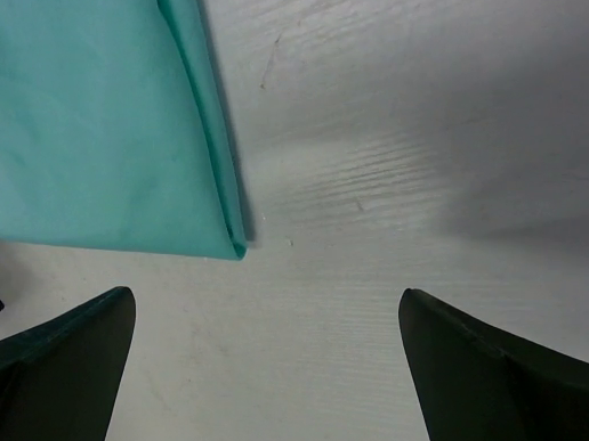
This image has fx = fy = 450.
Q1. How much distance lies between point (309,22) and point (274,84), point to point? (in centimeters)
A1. 2.6

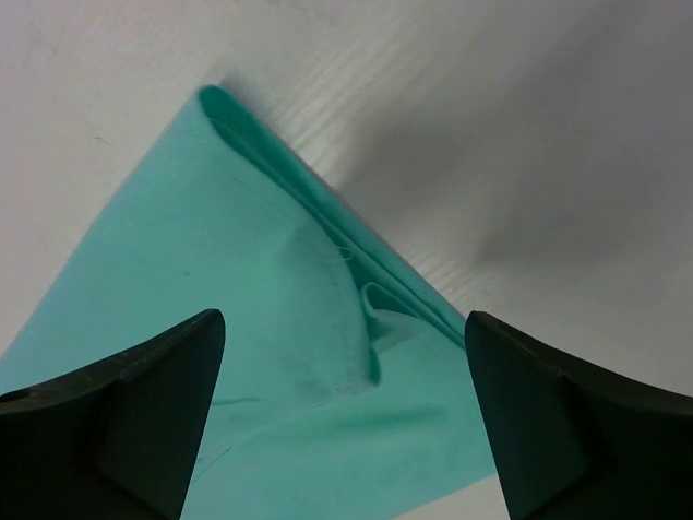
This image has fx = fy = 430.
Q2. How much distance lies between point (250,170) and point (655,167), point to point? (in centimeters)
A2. 14.1

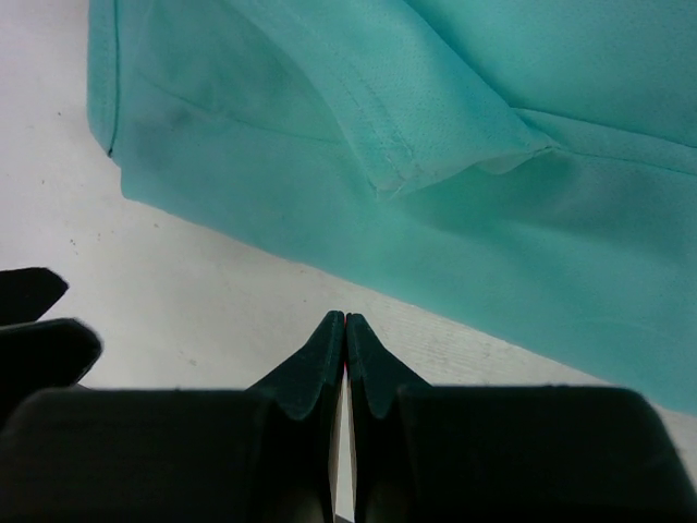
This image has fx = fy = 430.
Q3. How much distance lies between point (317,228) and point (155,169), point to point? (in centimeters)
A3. 9.7

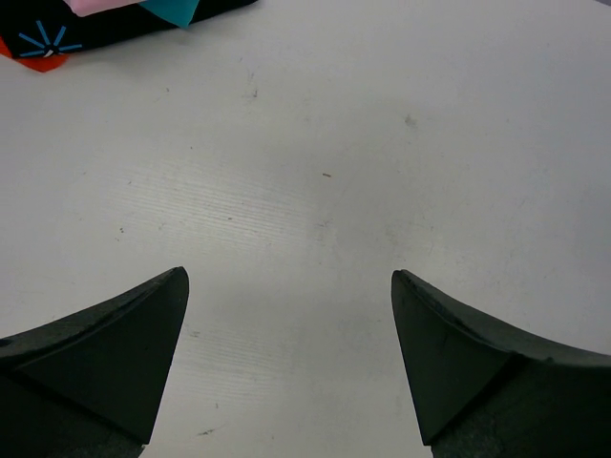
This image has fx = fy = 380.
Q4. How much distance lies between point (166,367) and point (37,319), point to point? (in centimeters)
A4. 34.0

